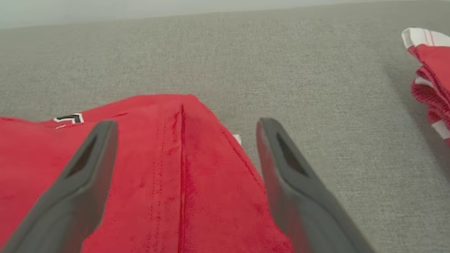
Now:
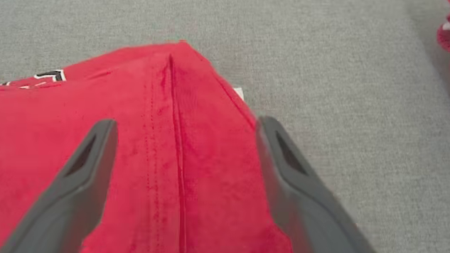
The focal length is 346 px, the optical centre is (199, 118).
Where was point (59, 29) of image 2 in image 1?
[73, 82]
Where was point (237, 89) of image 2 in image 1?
[236, 136]
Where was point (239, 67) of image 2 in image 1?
[235, 115]
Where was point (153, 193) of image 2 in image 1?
[151, 220]
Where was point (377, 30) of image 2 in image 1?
[358, 86]
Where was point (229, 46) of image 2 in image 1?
[225, 98]
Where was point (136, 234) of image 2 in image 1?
out of view
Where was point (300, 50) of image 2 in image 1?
[289, 102]
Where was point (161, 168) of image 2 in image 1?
[160, 197]
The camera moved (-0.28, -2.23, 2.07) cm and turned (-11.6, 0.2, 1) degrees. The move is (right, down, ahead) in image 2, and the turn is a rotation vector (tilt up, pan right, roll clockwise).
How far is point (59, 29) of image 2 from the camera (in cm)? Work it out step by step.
In image 1: (73, 82)
Lens distortion: small
Without the rotation = (73, 82) rotated by (11.6, -0.2, -1) degrees = (65, 11)
Shift in y = 11 - 29 = -18 px
Pixels from centre = 11 - 118 = -107 px
Depth = (focal length · move down - pixels from centre · move ahead) / shift = (346 · (-2.23) - (-107) · 2.07) / (-18) = (-771.58 - (-221.49)) / (-18) = -550.09 / (-18) = 30.6 cm
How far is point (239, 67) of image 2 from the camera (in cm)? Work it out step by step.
In image 1: (235, 115)
Lens distortion: small
Without the rotation = (235, 115) rotated by (11.6, -0.2, -1) degrees = (234, 43)
Shift in y = 43 - 67 = -24 px
Pixels from centre = 43 - 118 = -75 px
Depth = (focal length · move down - pixels from centre · move ahead) / shift = (346 · (-2.23) - (-75) · 2.07) / (-24) = (-771.58 - (-155.25)) / (-24) = -616.33 / (-24) = 25.7 cm
